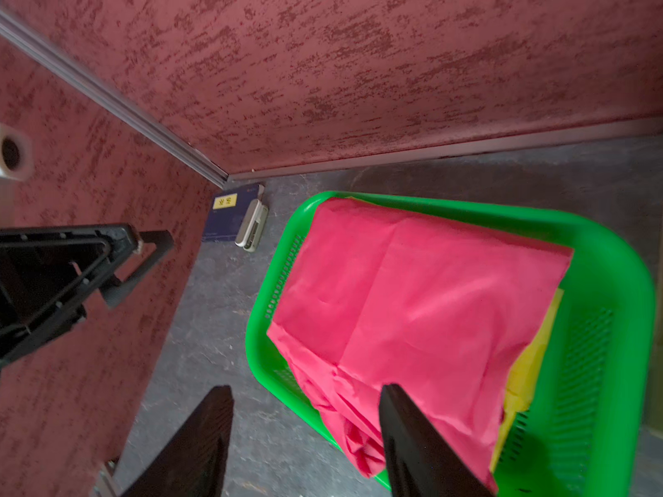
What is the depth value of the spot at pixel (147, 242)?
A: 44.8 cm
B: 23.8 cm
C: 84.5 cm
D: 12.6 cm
B

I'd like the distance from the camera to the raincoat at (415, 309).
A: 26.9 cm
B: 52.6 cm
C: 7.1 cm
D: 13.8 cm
A

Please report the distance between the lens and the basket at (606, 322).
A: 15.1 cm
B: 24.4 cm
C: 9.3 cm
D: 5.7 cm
B

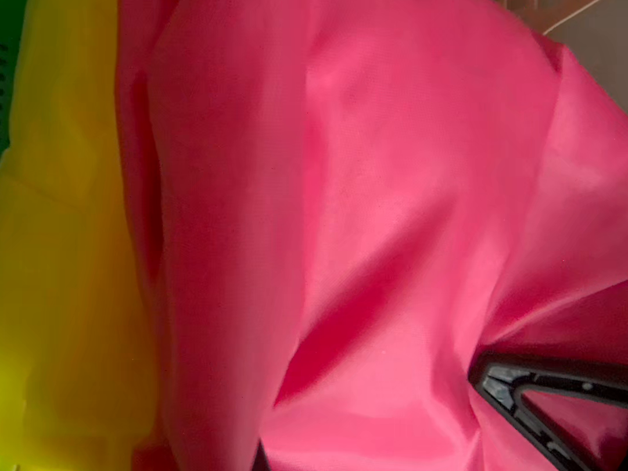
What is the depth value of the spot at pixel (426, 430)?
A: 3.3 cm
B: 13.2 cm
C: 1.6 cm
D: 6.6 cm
B

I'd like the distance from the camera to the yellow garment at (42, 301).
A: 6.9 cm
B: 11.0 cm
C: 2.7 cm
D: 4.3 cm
B

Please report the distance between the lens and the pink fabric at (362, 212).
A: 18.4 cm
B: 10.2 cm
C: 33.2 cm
B

